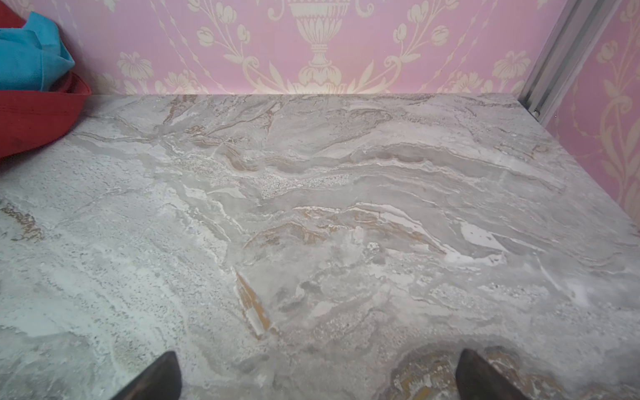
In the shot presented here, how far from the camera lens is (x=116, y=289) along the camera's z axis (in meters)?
0.200

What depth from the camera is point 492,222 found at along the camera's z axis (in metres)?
0.244

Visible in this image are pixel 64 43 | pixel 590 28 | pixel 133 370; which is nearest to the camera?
pixel 133 370

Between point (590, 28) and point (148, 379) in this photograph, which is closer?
point (148, 379)

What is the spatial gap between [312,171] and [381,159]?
76 millimetres

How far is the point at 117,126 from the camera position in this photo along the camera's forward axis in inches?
13.82

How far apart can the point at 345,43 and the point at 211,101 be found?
0.660 feet

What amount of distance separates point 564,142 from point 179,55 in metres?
0.558

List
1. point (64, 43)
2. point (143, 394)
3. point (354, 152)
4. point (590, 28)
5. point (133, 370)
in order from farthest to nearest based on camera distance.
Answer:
point (64, 43)
point (590, 28)
point (354, 152)
point (133, 370)
point (143, 394)

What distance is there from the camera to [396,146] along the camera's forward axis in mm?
320

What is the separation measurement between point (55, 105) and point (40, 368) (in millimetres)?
289

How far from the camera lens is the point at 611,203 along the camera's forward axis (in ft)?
0.847

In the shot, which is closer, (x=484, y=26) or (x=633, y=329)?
(x=633, y=329)

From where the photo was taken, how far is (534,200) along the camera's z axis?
0.858 ft

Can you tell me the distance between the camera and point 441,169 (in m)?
0.292

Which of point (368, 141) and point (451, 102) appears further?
point (451, 102)

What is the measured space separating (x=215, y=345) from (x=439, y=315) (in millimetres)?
147

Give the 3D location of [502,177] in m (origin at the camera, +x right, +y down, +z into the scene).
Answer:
(0.182, -0.020, 0.283)

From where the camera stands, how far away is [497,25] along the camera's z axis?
1.240 feet

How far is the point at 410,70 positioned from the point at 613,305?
33.9 centimetres

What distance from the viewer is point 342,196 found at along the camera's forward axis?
26.5cm

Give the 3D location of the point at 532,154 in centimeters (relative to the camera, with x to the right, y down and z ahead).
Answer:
(23.0, -4.6, 30.9)

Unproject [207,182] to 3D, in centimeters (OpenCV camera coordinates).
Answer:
(-11.3, -1.6, 27.9)
